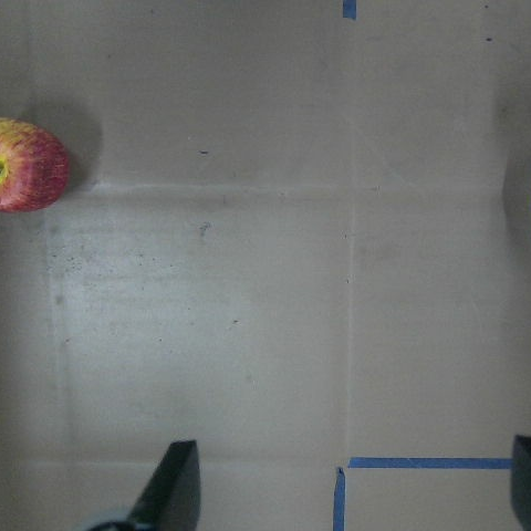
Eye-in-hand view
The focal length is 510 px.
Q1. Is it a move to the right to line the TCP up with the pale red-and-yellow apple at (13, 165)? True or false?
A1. False

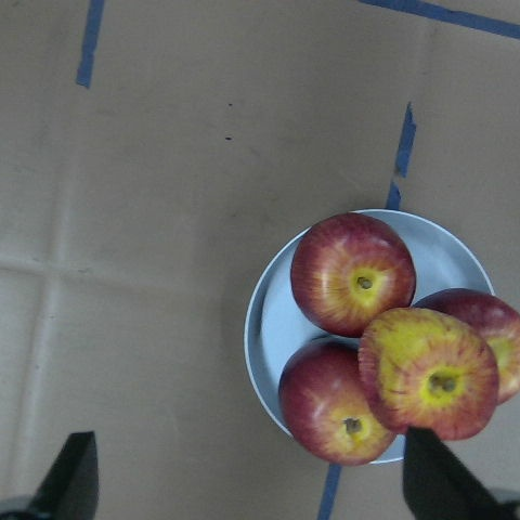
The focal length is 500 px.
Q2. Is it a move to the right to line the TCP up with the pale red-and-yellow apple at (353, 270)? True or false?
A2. True

